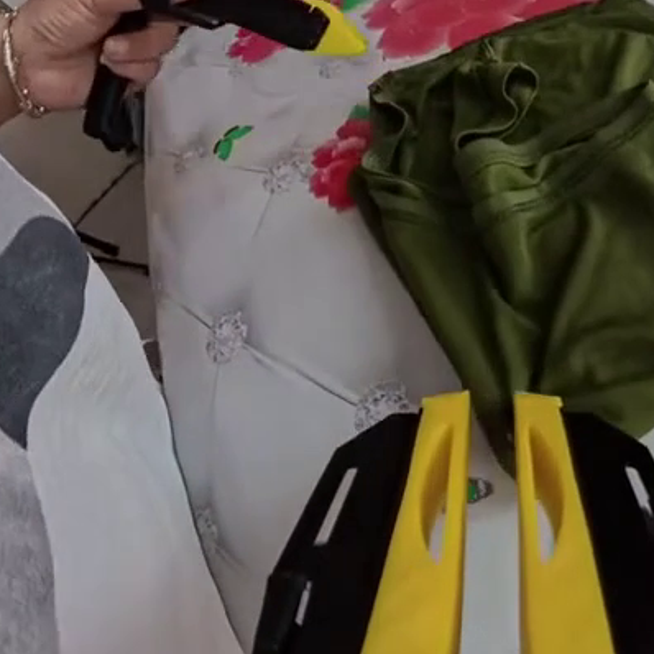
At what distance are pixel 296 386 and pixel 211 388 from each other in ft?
0.250

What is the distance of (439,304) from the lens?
0.252m

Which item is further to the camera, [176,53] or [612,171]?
[176,53]

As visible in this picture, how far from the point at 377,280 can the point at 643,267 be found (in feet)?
0.538

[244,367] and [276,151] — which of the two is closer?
[244,367]

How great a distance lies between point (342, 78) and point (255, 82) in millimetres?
118

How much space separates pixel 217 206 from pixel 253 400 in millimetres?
191

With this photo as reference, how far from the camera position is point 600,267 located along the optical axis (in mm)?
207

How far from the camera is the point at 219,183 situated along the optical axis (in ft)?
1.410

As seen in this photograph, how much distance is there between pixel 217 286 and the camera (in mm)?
375

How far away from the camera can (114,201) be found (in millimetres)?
2482

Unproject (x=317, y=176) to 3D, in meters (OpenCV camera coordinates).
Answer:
(-0.011, -0.119, 0.369)

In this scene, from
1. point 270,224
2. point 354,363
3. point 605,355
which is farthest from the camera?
point 270,224

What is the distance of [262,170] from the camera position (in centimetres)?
40.7

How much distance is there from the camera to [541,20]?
31.9cm

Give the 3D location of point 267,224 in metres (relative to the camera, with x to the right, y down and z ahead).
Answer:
(-0.049, -0.081, 0.374)

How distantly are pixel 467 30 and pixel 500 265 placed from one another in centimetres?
27.9

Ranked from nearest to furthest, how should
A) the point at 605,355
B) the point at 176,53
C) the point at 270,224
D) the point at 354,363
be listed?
the point at 605,355, the point at 354,363, the point at 270,224, the point at 176,53

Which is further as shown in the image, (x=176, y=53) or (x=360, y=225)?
(x=176, y=53)

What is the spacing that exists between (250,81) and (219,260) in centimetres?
23.9

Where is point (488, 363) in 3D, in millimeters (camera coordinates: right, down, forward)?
(82, 18, 226)

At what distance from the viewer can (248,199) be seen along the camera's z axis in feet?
1.305

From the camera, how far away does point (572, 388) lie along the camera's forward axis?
0.196 meters
